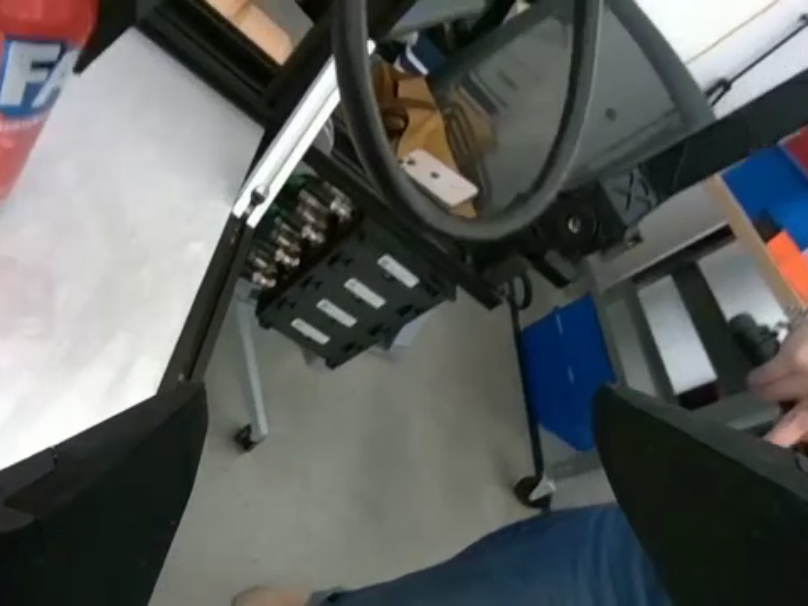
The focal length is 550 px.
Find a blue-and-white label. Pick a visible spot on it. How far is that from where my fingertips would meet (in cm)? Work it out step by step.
Where the fingertips would meet: at (397, 403), depth ≈ 11.0 cm
Blue-and-white label: at (36, 59), depth ≈ 19.0 cm
Ahead = object depth - fingertip depth = 19.0 - 11.0 = 8.0 cm
Right of the fingertips ≈ -11.9 cm
Down from the fingertips ≈ -10.7 cm
Distance = √(ahead² + right² + down²) = √(8.0² + (-11.9)² + (-10.7)²) = 17.9 cm
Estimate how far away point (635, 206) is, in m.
0.448
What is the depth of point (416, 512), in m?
1.551
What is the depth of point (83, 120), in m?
0.314
